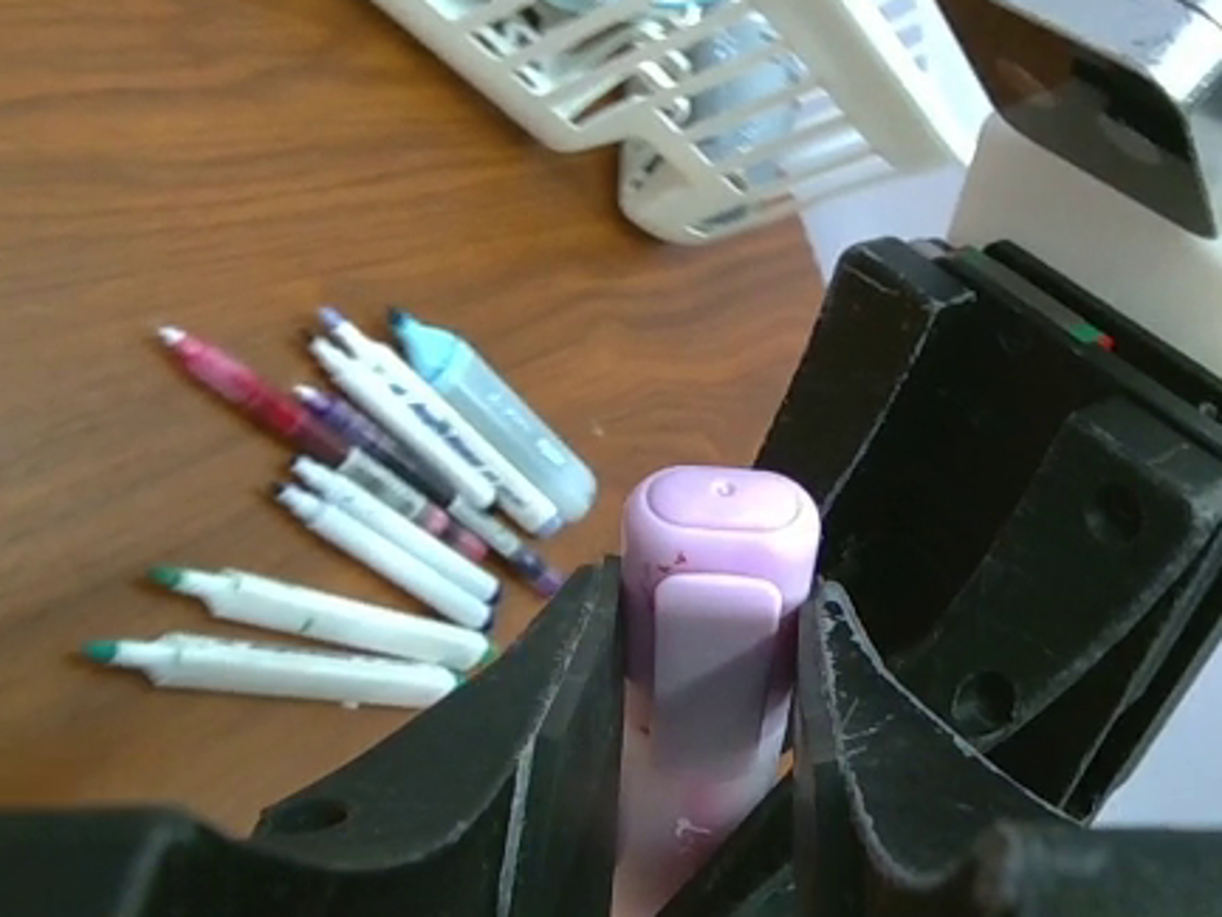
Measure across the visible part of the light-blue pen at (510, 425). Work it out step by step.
Real size: about 10.1 cm
Edges: (393, 308), (591, 506)
Size in pixels = sqrt((591 - 393)^2 + (506 - 308)^2) = 280 px
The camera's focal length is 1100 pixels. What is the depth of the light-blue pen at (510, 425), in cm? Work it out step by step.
Depth = focal length * real size / size in pixels = 1100 * 10.1 / 280 = 39.7 cm
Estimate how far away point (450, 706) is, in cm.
9.6
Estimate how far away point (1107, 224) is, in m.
0.161
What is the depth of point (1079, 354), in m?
0.157
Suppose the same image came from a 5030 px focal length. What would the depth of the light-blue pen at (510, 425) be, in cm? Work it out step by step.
Depth = focal length * real size / size in pixels = 5030 * 10.1 / 280 = 181.4 cm
